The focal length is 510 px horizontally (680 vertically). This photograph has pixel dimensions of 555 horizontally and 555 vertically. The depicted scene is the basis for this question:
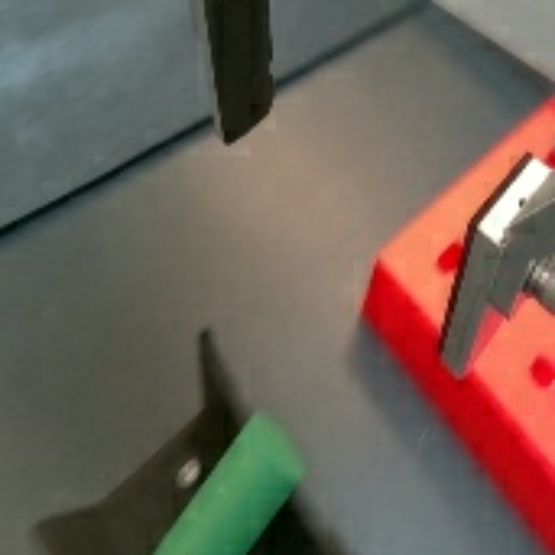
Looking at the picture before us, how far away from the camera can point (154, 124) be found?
41.5 cm

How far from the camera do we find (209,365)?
0.269m

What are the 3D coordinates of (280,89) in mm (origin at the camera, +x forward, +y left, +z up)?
(475, -4, 130)

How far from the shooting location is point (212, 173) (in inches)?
16.46

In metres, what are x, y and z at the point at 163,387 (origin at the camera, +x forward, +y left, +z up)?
(0.330, 0.072, -0.053)

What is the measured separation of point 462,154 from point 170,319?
0.288 meters

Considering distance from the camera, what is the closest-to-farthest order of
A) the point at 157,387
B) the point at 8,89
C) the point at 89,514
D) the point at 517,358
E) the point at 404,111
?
the point at 89,514 → the point at 517,358 → the point at 157,387 → the point at 8,89 → the point at 404,111

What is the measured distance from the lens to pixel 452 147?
0.463 metres

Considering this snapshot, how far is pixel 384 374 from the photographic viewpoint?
348 mm

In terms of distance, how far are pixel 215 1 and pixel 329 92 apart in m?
0.351

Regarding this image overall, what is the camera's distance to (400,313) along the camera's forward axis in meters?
0.332

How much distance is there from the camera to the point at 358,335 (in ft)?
1.183

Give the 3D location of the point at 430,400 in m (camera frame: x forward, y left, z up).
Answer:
(0.340, -0.105, -0.064)

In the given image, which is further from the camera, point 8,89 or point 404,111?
point 404,111

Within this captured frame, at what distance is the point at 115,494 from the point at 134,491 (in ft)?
0.035

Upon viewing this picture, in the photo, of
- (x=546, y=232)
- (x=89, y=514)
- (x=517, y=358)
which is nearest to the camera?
(x=546, y=232)

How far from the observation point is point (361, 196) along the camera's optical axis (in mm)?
424

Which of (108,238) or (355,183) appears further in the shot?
(355,183)

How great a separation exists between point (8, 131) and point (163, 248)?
11.9 cm

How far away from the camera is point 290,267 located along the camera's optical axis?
0.383 metres

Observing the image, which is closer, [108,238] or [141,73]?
[108,238]

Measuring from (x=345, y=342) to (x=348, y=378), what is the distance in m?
0.021
